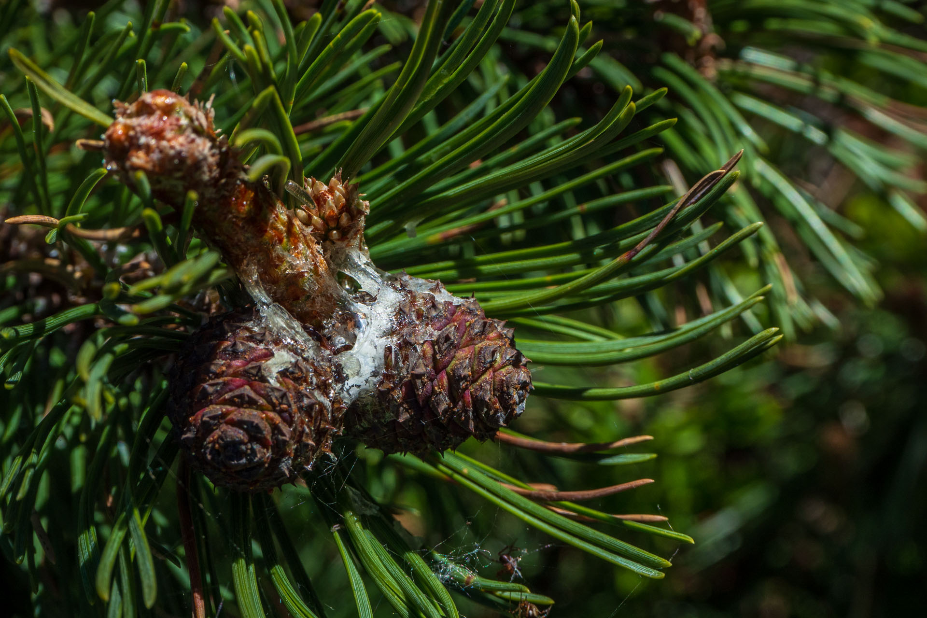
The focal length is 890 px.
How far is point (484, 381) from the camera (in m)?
0.123
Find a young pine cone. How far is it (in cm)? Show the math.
Pixel: (249, 405)
Endpoints: (199, 329), (298, 475)
Apparent size = sqrt((298 - 199)^2 + (475 - 329)^2) = 176 px
True size ≈ 2.3 cm
Distance = focal length * true size / apparent size = 890 * 2.3 / 176 = 11.6 cm
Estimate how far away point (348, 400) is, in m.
0.127
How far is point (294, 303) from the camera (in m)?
0.126
